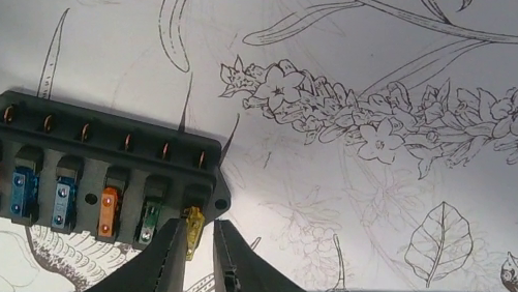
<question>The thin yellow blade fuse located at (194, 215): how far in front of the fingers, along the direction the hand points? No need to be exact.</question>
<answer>1 cm more.</answer>
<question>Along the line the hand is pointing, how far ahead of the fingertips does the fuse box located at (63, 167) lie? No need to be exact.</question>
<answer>2 cm forward.</answer>
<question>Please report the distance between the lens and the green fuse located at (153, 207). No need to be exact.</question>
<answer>Maybe 16 cm.</answer>
